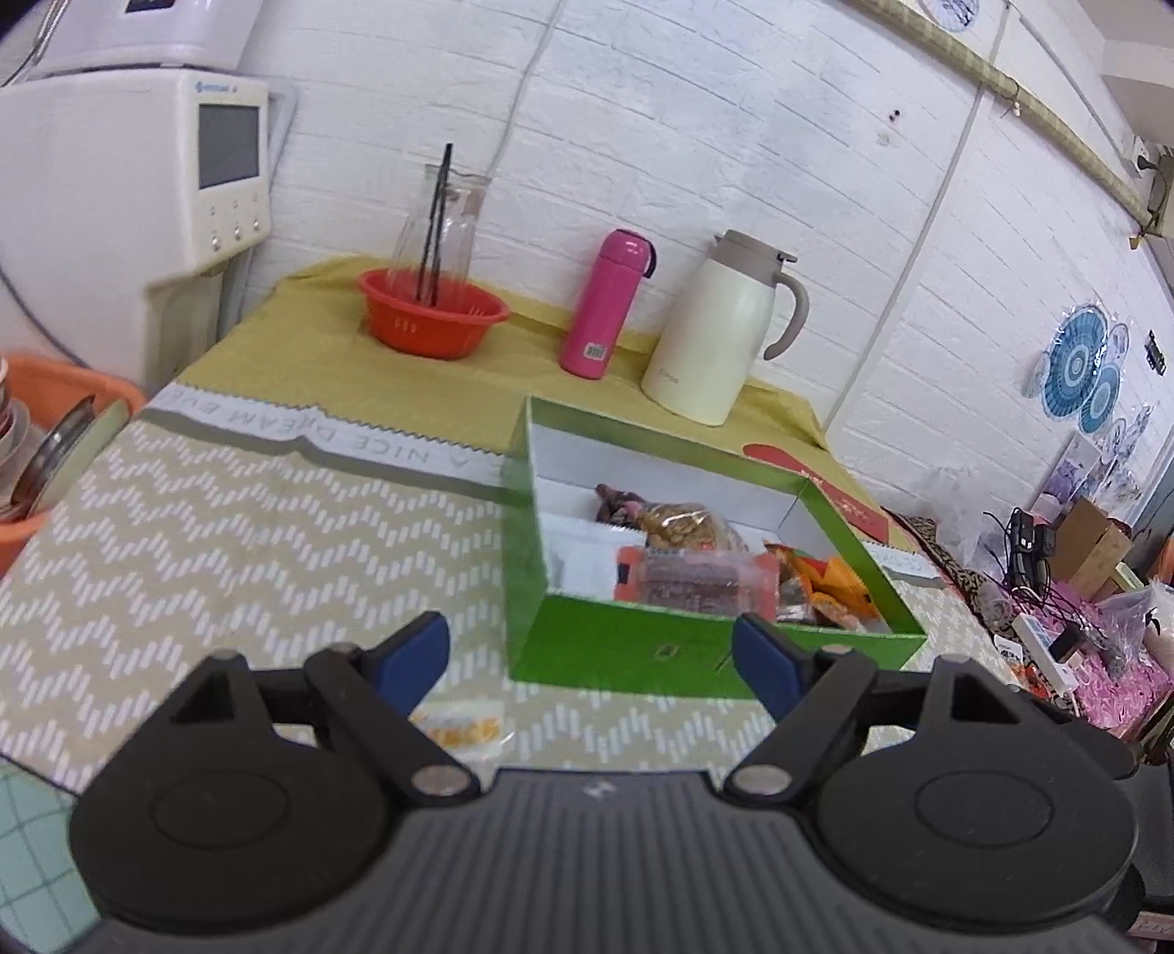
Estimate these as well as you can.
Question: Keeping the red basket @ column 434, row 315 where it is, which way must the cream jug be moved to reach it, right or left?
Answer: left

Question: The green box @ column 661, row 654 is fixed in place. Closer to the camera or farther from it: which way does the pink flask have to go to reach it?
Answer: closer

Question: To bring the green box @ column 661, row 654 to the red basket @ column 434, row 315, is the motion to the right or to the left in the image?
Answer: left

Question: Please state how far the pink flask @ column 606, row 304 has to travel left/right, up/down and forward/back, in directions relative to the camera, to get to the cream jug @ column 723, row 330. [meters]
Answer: right 0.151 m, down 0.029 m, forward 0.007 m

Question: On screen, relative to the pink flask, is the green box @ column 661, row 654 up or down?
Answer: down

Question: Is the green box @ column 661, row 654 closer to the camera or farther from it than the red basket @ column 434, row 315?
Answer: closer

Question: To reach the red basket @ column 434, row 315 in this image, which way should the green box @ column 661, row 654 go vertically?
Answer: up

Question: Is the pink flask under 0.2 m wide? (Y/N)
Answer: Y

